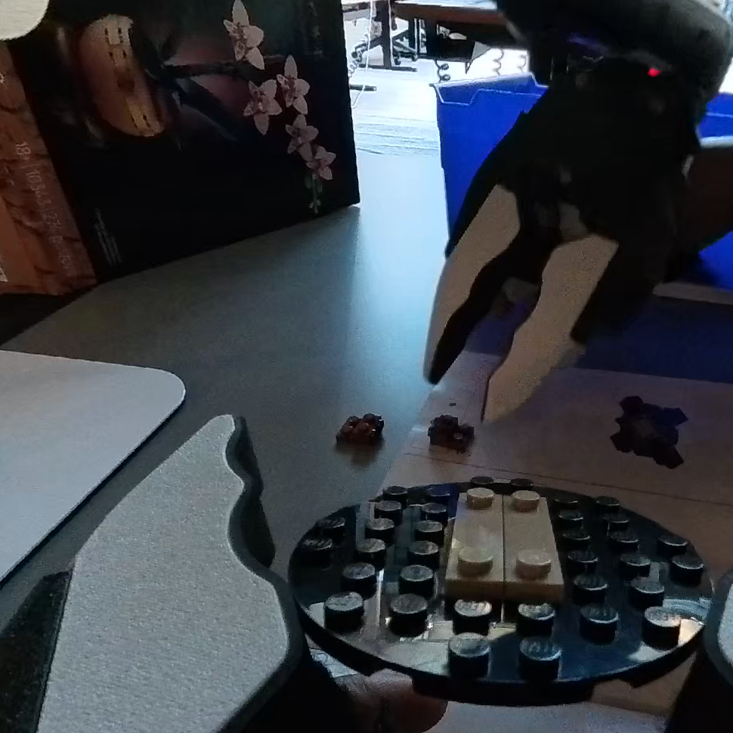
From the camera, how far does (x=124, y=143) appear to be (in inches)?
17.35

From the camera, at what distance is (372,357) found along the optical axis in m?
0.350

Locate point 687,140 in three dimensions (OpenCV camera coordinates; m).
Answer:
(0.123, -0.086, 0.223)

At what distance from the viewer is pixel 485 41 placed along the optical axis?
5.574 ft

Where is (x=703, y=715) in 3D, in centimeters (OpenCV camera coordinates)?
(3.9, 4.1, 6.1)

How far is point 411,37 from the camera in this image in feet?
17.637

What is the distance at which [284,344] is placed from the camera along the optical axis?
36.9cm

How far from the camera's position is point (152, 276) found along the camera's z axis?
18.38 inches

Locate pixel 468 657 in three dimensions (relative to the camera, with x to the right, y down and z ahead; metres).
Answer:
(0.015, 0.044, 0.086)

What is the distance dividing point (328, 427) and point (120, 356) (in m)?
0.137

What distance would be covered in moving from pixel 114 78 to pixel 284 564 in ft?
1.090

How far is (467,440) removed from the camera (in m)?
0.275

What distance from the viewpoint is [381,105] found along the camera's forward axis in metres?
4.457

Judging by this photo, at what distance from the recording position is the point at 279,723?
0.069 m
